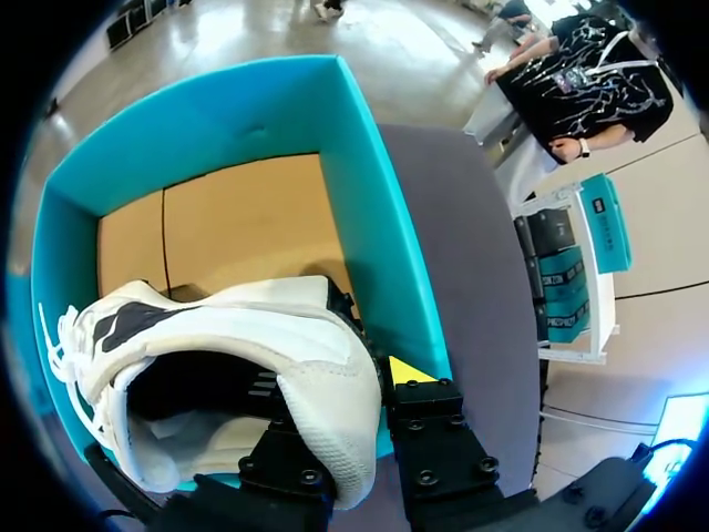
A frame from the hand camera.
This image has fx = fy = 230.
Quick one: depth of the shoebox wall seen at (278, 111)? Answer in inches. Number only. 6.9
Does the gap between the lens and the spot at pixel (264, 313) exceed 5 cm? Yes
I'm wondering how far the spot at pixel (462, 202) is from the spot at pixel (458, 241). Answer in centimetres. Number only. 6.7
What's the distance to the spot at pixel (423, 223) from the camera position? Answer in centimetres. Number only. 30.1
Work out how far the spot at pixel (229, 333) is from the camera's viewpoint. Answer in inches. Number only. 2.8
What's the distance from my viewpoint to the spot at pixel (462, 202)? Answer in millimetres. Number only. 329
